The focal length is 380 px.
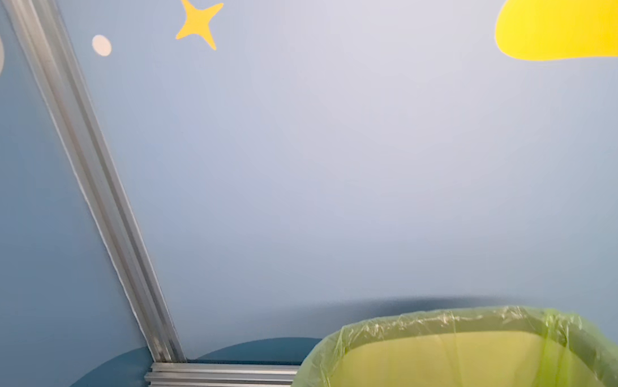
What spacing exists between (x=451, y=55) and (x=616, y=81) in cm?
16.8

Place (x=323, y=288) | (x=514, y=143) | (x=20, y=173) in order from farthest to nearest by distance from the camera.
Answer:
1. (x=323, y=288)
2. (x=20, y=173)
3. (x=514, y=143)

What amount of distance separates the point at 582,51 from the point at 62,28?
530mm

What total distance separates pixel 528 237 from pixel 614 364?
0.210 m

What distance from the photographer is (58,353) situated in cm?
46.3

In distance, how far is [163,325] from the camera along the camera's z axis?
23.75 inches

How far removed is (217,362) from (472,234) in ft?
1.482

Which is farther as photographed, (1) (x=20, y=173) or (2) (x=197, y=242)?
(2) (x=197, y=242)

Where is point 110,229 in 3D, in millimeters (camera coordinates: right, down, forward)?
(-257, 49, 535)

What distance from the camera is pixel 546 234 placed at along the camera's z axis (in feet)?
1.441

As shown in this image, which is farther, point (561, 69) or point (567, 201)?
point (567, 201)

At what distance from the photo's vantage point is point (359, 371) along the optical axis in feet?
1.084

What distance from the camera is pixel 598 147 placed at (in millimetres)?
391

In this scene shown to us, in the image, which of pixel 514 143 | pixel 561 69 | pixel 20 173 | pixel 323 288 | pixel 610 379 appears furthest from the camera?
pixel 323 288

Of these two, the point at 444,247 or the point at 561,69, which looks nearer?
the point at 561,69

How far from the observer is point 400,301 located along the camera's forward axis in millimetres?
517

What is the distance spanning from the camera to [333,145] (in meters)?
0.450

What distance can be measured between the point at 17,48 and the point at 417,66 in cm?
41.2

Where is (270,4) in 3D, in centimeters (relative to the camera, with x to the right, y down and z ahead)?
(-3.4, -16.9, 40.6)

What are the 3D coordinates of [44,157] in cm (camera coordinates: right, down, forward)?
(-29.0, -3.2, 47.2)

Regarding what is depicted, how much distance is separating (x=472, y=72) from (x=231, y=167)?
292mm

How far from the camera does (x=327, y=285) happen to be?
52.8cm

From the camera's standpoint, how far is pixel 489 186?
1.417ft
